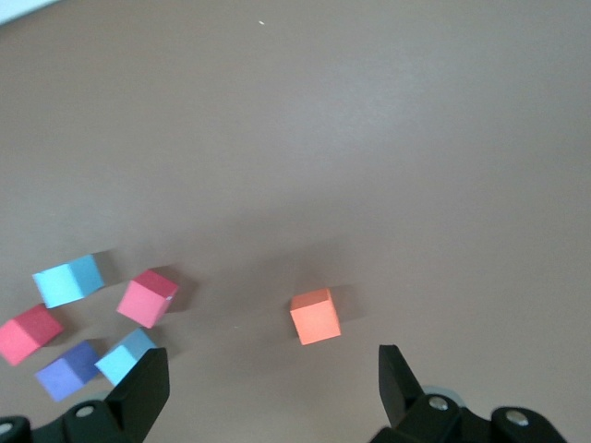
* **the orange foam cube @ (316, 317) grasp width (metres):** 0.069
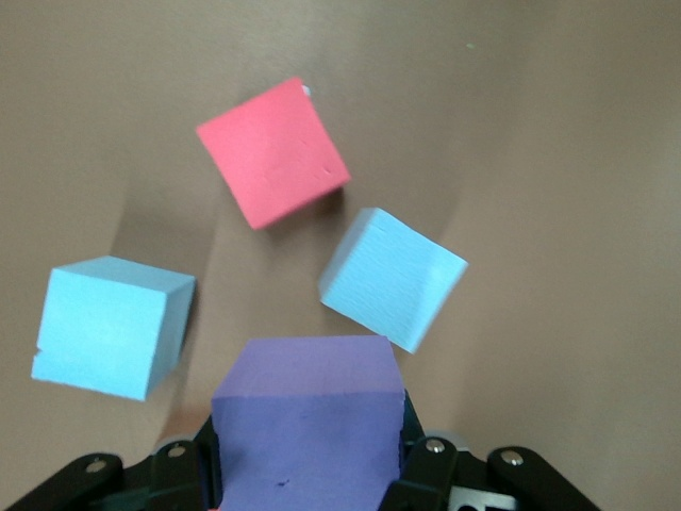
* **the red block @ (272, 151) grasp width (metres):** 0.058
